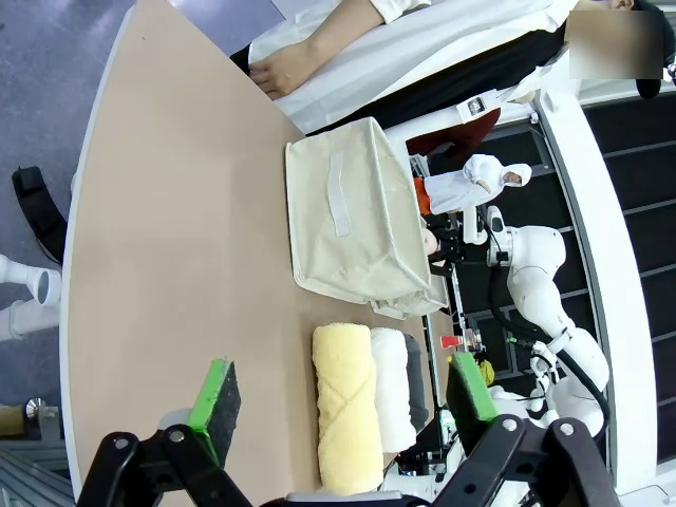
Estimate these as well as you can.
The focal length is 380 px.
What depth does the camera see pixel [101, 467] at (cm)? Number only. 7.4
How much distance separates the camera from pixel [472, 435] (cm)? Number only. 10.4
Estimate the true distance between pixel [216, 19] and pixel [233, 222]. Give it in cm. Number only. 182.1
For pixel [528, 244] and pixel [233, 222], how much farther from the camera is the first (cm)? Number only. 35.5
